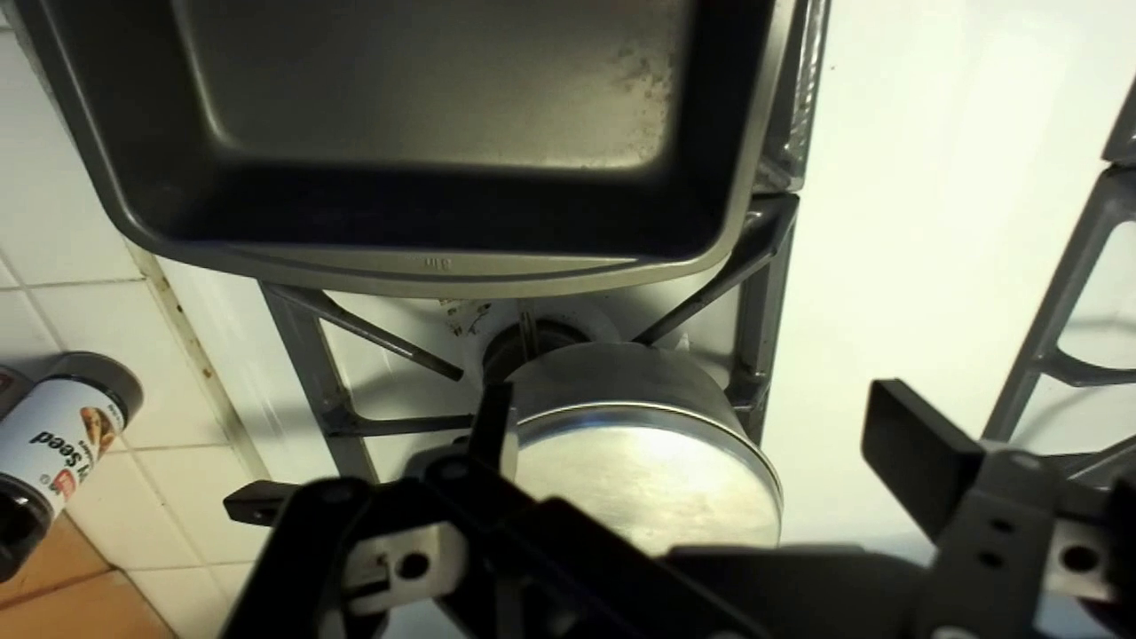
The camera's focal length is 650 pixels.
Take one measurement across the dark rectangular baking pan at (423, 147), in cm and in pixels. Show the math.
Actual size ≈ 22.1 cm
Opposite edges: (78, 148), (760, 148)
Apparent size = 760 − 78 = 682 px
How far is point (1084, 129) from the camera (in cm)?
29.4
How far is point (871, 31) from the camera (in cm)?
26.7
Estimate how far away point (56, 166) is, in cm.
28.1
